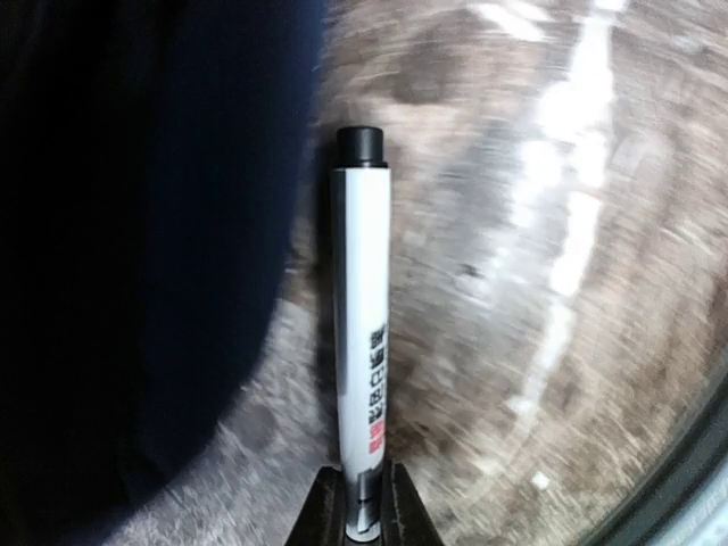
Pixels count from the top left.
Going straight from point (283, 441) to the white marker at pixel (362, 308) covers 5.0 cm.
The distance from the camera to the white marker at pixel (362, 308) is 7.2 cm.
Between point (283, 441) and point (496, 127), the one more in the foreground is point (496, 127).
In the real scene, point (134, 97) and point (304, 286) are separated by 6.0 cm, point to point.
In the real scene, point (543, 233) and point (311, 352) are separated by 6.0 cm, point to point.
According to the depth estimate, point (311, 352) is 9.0 cm from the camera.
